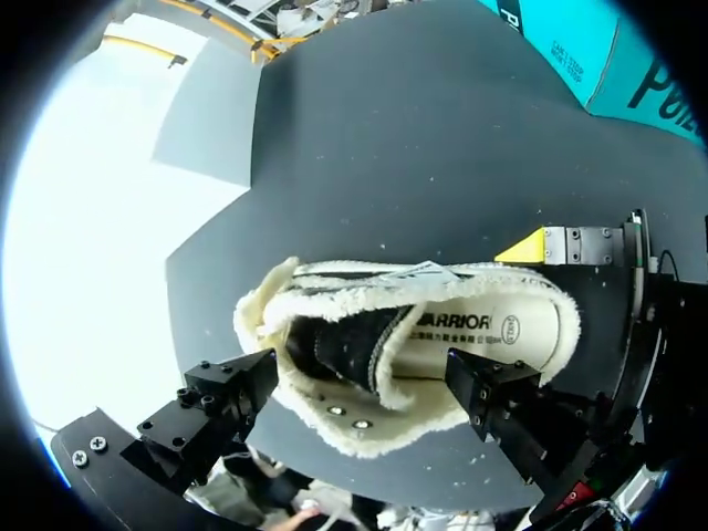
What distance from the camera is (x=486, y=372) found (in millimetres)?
72

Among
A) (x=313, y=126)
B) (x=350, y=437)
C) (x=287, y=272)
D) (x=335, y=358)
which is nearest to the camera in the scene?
(x=350, y=437)

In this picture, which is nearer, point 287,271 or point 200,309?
point 287,271

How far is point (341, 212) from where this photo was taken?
0.205 m

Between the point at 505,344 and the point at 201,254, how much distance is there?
0.419 metres

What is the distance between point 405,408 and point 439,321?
0.201 ft

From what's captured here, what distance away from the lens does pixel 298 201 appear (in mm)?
229

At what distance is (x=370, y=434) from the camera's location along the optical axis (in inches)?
3.37

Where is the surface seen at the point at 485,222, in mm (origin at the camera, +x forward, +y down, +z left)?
(151, -36, -90)

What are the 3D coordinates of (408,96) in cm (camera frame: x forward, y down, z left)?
(17.4, -16.8, -4.6)

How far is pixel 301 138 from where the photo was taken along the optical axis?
230 millimetres

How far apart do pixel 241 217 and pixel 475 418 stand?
313 millimetres

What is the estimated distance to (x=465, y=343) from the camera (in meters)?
0.132

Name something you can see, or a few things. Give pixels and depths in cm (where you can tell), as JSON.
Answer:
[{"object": "printed insole", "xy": [487, 323], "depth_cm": 12.6}, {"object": "black tongue", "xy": [337, 344]}]

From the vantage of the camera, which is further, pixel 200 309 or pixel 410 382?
pixel 200 309

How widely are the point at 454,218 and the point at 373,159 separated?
3.49 inches

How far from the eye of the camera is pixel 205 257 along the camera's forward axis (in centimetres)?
32.1

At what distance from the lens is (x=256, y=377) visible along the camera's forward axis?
3.24 inches
